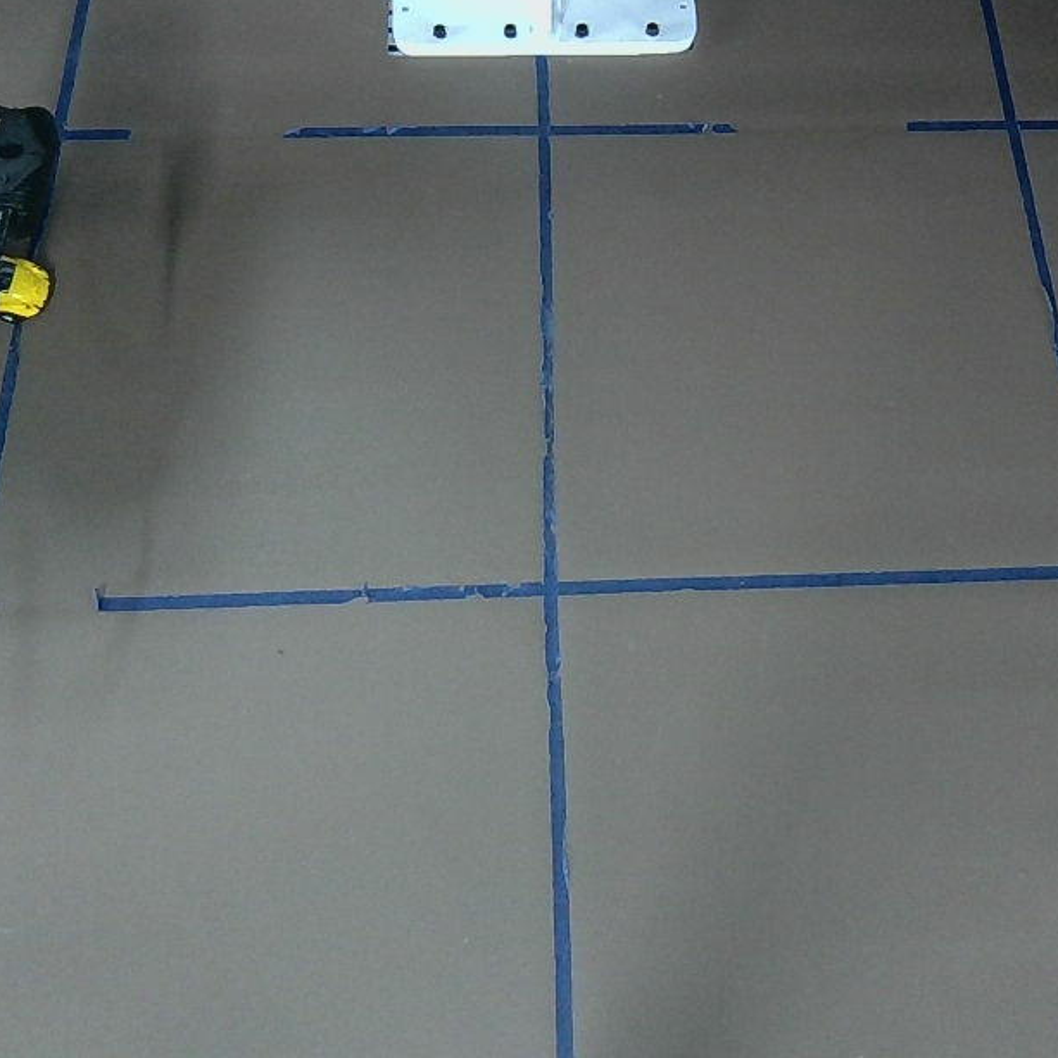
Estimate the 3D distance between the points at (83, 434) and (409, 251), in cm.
27.6
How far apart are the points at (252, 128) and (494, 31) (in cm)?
21.9
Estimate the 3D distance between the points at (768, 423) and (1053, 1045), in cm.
44.4
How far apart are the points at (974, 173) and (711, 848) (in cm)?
59.0
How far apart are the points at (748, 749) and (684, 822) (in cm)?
6.4
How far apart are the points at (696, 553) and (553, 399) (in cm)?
15.9
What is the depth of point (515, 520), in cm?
85.3
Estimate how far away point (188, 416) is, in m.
0.878
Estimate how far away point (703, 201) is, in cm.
97.3
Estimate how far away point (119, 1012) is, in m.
0.717
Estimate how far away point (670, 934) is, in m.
0.747
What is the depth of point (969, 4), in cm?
107.2
